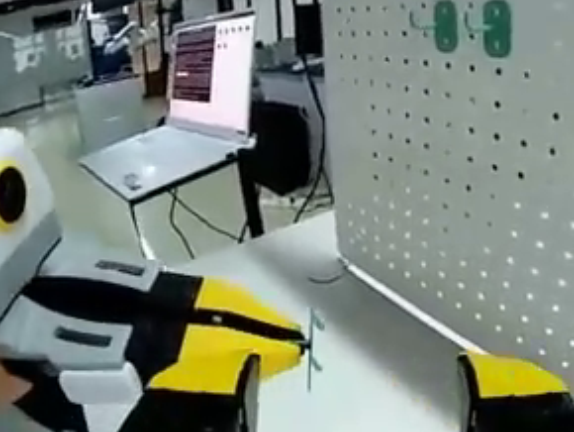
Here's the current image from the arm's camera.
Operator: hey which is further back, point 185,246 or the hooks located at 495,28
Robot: point 185,246
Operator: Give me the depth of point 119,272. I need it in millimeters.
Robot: 184 mm
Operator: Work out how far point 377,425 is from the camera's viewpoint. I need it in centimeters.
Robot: 33.7 cm
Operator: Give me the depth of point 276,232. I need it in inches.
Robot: 27.3 in
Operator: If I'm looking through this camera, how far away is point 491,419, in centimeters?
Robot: 7.4 cm
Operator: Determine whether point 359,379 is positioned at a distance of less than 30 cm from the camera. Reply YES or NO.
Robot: NO
